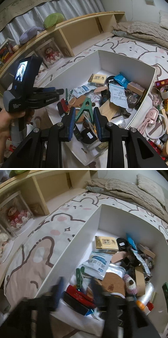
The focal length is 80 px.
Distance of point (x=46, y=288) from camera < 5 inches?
yes
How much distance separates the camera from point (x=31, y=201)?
Its depth is about 11.0 inches.
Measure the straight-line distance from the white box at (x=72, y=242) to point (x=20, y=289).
About 9.6 inches.
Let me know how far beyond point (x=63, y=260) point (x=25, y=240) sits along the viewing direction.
Something like 6.3 inches.
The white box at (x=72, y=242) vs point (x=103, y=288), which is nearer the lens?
It's point (x=103, y=288).
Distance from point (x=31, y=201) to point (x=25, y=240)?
About 8.6 inches apart.
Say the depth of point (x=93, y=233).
Estimated at 10.4 inches.
